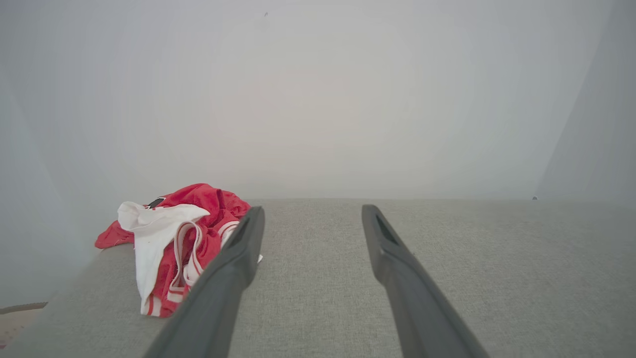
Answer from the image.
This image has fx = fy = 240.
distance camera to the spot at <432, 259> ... 29.5 cm
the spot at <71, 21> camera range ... 43.6 cm
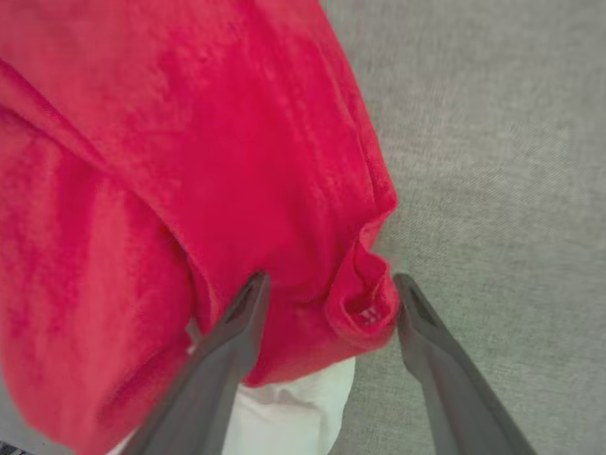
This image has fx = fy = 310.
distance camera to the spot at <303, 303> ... 11.0 cm
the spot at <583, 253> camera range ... 11.0 cm
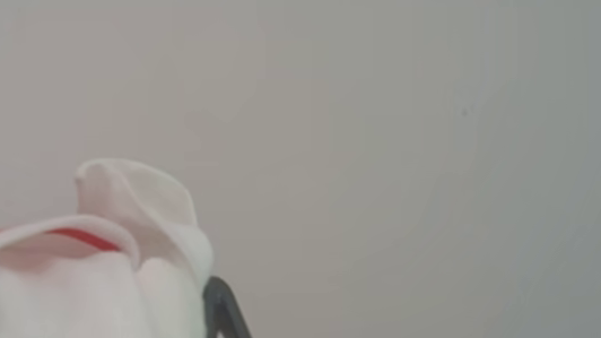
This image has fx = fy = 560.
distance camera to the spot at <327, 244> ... 36.2 cm
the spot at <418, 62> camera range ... 33.9 cm
